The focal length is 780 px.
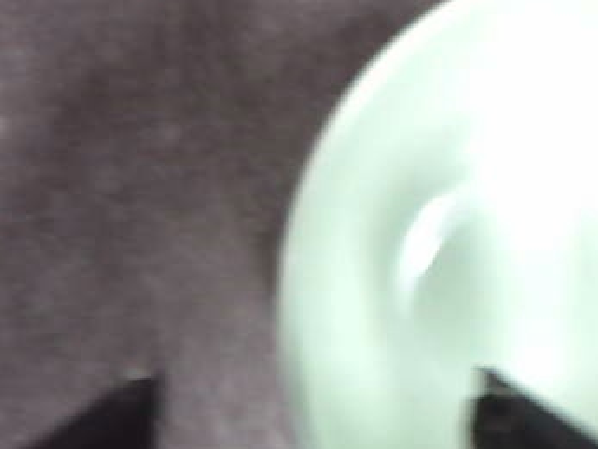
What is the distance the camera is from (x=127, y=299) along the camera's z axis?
19.1 centimetres

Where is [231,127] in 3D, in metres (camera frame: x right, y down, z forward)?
(-0.017, -0.025, 0.201)

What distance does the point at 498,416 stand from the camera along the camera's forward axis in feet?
0.371

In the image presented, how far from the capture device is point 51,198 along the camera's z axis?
0.630 ft

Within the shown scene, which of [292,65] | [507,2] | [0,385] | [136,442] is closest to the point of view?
[136,442]

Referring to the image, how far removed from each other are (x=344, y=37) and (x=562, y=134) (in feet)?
0.203

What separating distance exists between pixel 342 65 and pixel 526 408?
0.392ft

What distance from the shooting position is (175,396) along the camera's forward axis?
189mm

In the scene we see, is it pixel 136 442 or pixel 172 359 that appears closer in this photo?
pixel 136 442

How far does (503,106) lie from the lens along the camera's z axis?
184mm

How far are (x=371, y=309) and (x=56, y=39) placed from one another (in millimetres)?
103

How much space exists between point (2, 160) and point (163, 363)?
62mm

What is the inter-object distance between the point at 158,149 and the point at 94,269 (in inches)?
1.32

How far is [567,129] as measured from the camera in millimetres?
192

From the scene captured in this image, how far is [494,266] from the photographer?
0.201 meters

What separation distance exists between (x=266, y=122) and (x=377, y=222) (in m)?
0.043

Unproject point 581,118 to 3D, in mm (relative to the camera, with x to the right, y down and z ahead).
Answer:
(68, -26, 190)

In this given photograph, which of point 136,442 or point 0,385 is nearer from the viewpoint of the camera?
point 136,442

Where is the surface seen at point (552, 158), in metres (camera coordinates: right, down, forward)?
(0.064, -0.017, 0.197)

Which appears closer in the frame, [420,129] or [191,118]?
[420,129]

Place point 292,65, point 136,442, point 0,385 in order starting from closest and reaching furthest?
point 136,442 → point 0,385 → point 292,65

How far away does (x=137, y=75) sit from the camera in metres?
0.200

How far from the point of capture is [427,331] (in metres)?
0.196
